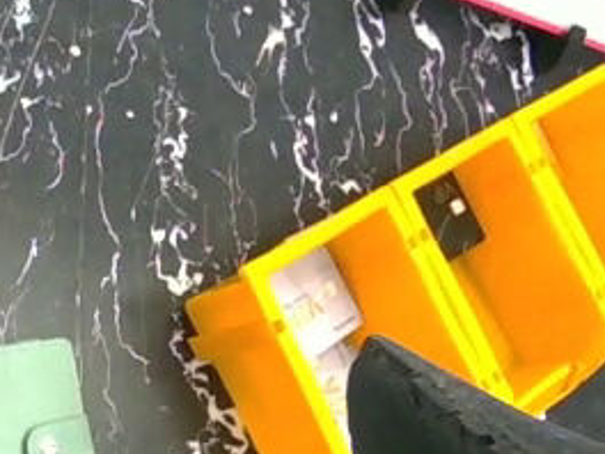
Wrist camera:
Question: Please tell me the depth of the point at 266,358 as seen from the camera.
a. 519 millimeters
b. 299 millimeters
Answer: a. 519 millimeters

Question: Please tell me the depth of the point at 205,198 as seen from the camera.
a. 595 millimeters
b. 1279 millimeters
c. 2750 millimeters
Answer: a. 595 millimeters

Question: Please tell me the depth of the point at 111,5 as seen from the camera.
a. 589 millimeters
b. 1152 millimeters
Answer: a. 589 millimeters

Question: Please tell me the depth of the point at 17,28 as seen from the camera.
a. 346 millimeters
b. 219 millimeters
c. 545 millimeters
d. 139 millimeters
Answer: c. 545 millimeters

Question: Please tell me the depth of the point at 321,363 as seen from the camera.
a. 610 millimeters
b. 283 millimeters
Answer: a. 610 millimeters

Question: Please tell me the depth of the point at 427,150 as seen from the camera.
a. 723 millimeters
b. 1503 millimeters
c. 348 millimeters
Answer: a. 723 millimeters

